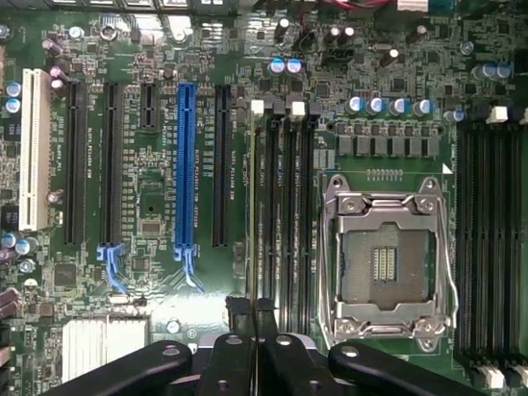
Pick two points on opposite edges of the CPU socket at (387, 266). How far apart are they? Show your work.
Actual size: about 8.3 cm
Edges: (386, 336), (390, 192)
Size in pixels = sqrt((390 - 386)^2 + (336 - 192)^2) = 144 px
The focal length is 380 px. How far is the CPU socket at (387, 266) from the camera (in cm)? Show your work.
Depth = focal length * actual size / size in pixels = 380 * 8.3 / 144 = 21.9 cm
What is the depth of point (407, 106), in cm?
21.7
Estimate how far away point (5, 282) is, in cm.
21.0
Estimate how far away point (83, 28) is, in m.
0.215
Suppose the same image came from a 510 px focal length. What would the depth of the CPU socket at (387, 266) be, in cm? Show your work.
Depth = focal length * actual size / size in pixels = 510 * 8.3 / 144 = 29.4 cm
